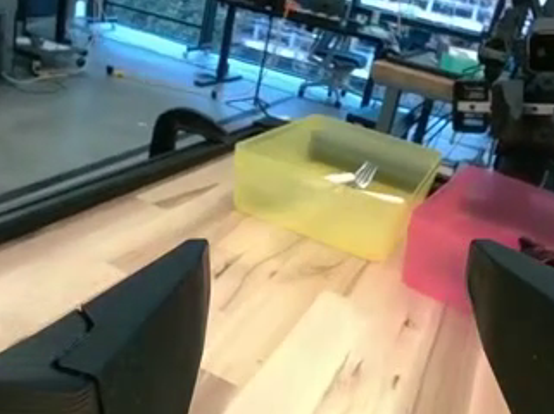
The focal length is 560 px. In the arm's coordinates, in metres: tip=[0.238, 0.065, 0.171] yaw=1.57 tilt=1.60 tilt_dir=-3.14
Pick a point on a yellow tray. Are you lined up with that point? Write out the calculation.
Yellow tray: pixel (311, 213)
Spot straight below the gripper: below the picture
Offset right in the picture ≈ 0.048 m
Offset up in the picture ≈ 0.412 m
Picture right, in the arm's axes = (cos(yaw), sin(yaw)) = (cos(1.57), sin(1.57)) = (0.001, 1.000)
Picture up, in the arm's axes = (-sin(yaw), cos(yaw)) = (-1.000, 0.001)
Move = offset right · picture right + offset up · picture up = 0.048 · (0.001, 1.000) + 0.412 · (-1.000, 0.001) = (-0.412, 0.048) m
Goal = tip + move = (0.238, 0.065) + (-0.412, 0.048) = (-0.174, 0.113) m
Distance to move = √((-0.412)² + 0.048²) = 0.415 m
Lined up (within 0.02 m)? 0.415 ≥ 0.02, so no
